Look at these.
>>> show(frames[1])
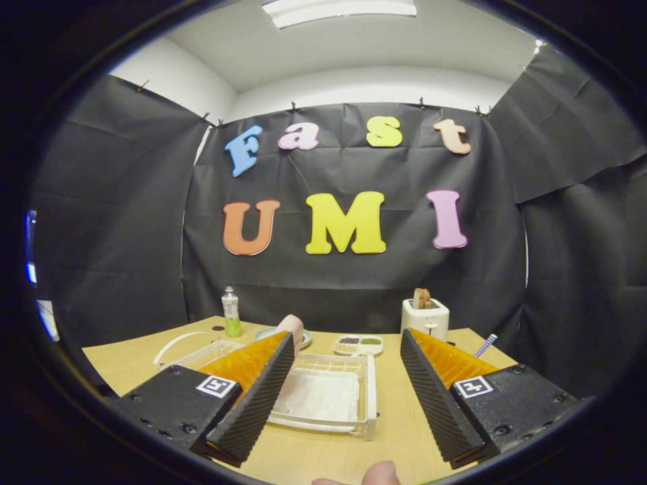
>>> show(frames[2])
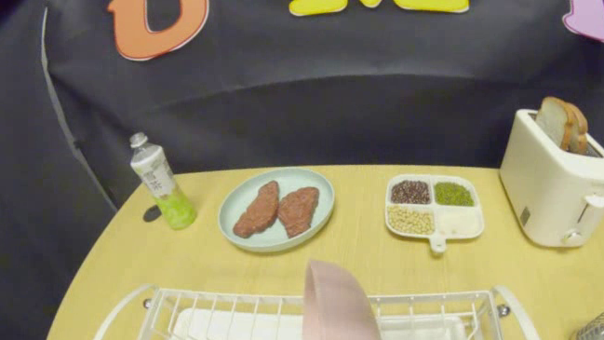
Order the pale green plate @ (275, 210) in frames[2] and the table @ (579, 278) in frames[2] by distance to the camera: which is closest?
table
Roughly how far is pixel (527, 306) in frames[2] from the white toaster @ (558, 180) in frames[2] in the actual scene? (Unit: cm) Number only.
19.7
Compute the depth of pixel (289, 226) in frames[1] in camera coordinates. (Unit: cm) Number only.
97.7
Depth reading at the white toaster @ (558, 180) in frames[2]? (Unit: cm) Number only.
27.9
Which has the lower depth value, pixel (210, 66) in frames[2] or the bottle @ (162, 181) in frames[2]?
bottle @ (162, 181) in frames[2]
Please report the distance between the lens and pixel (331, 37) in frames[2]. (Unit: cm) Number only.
54.8
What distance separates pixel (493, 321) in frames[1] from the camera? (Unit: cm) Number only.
70.8
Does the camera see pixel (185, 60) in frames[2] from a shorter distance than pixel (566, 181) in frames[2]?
no
